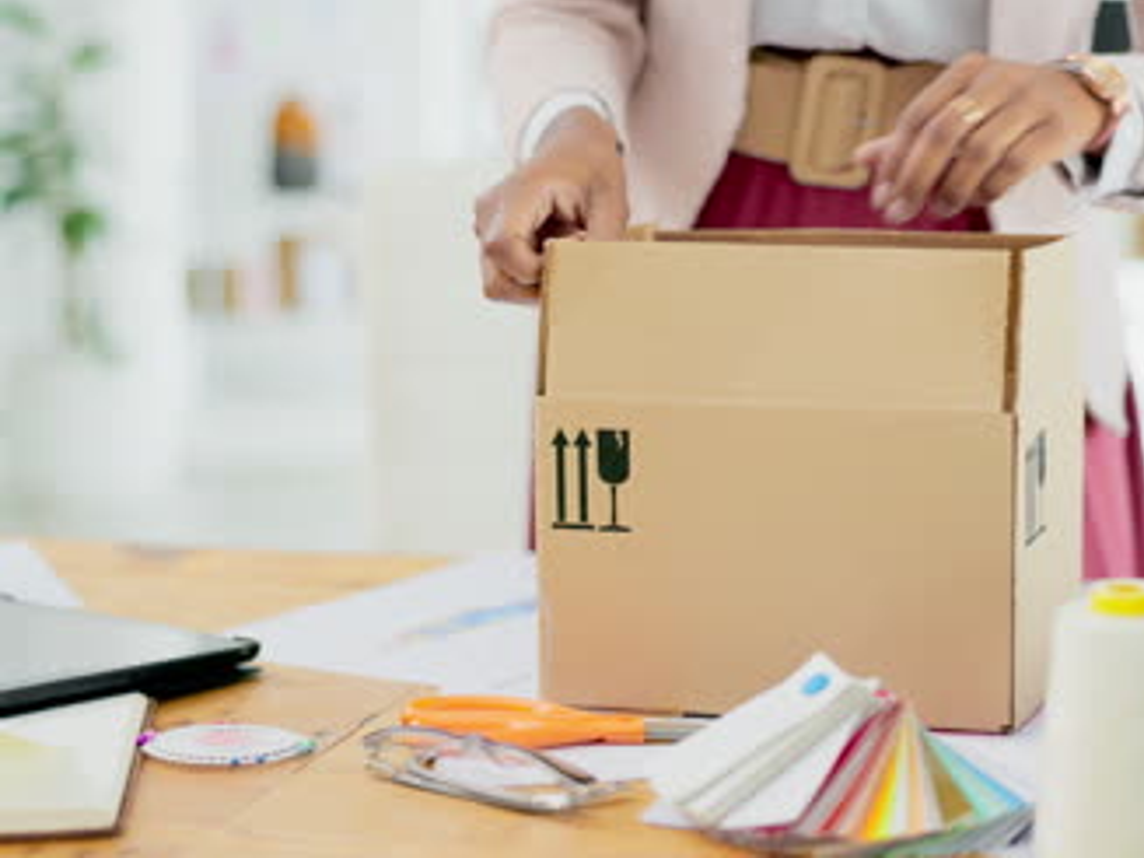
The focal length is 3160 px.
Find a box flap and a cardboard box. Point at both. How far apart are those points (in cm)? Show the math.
Box flap: at (781, 320), depth: about 186.8 cm
Cardboard box: at (809, 464), depth: about 186.7 cm
Difference across the image: about 8.6 cm
Depth difference = 186.8 - 186.7 = 0.1 cm
Straight-line distance = sqrt(difference across the image^2 + depth difference^2) = sqrt(8.6^2 + 0.1^2) = 8.6 cm
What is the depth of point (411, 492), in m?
2.87
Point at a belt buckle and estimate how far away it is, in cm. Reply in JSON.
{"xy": [837, 120], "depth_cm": 239.6}
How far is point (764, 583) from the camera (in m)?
1.90
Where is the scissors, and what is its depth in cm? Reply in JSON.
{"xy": [540, 723], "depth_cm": 187.2}
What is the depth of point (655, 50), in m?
2.52
